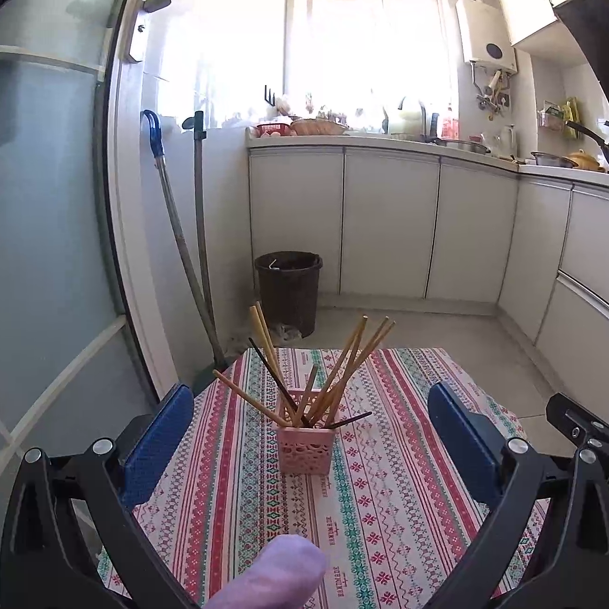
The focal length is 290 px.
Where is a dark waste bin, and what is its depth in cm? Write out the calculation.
Pixel: (287, 276)
Opposite edges: (259, 288), (317, 295)
Size in the image = √((317 − 259)² + (295 − 288)²) = 58 px
True size ≈ 22.0 cm
Distance from the camera = focal length × true size ÷ size in the image = 290 × 22.0 ÷ 58 = 110.0 cm
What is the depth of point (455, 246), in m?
1.161
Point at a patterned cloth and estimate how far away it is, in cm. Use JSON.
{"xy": [394, 516], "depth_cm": 28.3}
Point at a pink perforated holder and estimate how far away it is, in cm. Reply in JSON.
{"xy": [306, 451], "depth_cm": 32.4}
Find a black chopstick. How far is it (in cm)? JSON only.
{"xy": [293, 402], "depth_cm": 35.7}
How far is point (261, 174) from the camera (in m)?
1.131
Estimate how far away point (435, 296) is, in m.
1.281
